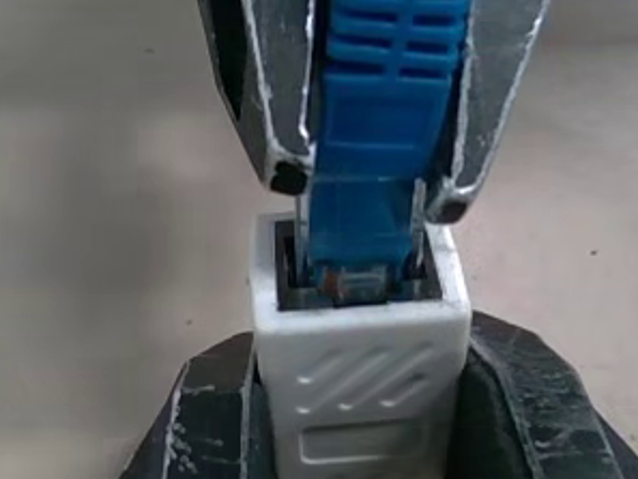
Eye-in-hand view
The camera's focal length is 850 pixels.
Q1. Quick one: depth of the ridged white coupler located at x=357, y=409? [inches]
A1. 3

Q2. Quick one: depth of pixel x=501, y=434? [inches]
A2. 3

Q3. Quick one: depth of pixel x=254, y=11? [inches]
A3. 3

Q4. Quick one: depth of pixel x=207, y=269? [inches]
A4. 5

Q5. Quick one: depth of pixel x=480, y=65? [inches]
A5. 3

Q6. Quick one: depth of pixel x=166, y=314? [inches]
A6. 5

